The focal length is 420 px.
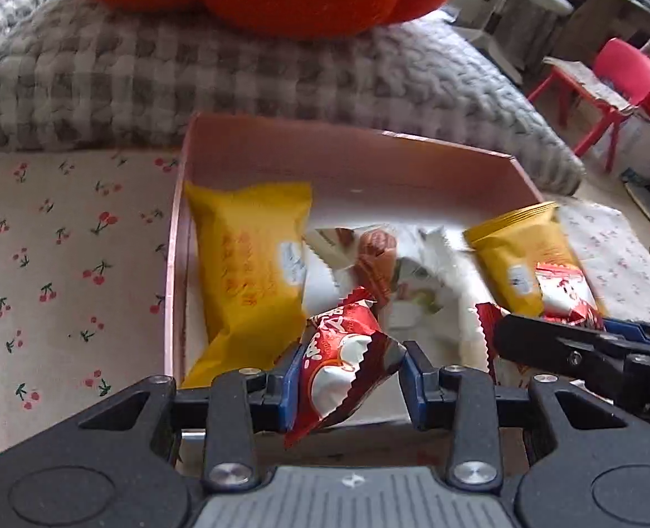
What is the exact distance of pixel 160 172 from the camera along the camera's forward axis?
0.252 metres

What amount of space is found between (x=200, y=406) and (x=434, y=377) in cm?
6.0

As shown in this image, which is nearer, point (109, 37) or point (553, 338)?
point (553, 338)

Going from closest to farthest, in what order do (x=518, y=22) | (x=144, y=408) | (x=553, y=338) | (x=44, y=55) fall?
1. (x=144, y=408)
2. (x=553, y=338)
3. (x=44, y=55)
4. (x=518, y=22)

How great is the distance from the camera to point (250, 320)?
161 millimetres

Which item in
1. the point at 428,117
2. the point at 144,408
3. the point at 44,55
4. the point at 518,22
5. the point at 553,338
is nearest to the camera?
the point at 144,408

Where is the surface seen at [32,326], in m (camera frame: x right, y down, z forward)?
(-0.148, 0.032, 0.169)

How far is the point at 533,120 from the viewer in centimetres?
36.1

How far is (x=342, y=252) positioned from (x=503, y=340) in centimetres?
8.3

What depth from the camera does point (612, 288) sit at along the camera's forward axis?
1.017 ft

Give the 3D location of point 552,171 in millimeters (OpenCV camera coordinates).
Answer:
(235, -96, 377)

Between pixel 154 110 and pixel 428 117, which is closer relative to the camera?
pixel 154 110

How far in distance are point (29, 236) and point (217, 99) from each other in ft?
0.502

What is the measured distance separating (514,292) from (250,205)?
0.516 feet

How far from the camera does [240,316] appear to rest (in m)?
0.161

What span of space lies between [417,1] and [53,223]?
30.9 centimetres

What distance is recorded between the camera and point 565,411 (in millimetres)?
80

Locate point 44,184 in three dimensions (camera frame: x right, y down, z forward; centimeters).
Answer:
(-18.3, -5.0, 22.1)

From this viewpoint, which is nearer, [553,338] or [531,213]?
[553,338]

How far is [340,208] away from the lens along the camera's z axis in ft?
0.892

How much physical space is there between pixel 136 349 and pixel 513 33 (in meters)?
2.057

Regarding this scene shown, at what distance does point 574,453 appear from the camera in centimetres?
5.9

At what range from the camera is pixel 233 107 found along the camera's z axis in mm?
269
